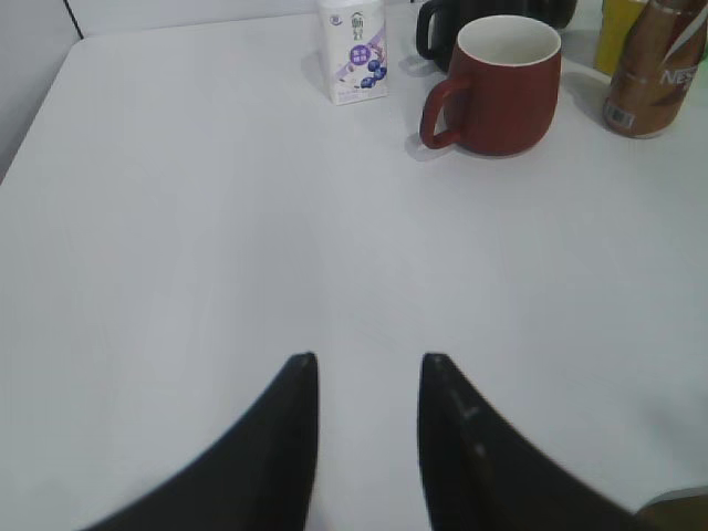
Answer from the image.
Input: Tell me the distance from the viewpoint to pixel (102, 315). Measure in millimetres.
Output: about 364 millimetres
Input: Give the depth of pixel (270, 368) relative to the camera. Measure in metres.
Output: about 0.330 metres
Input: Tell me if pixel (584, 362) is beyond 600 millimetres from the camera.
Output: nope
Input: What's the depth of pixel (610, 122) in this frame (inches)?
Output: about 18.2 inches
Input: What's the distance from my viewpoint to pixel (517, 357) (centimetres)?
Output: about 32.5 centimetres
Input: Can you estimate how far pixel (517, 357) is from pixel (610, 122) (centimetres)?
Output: about 24.9 centimetres
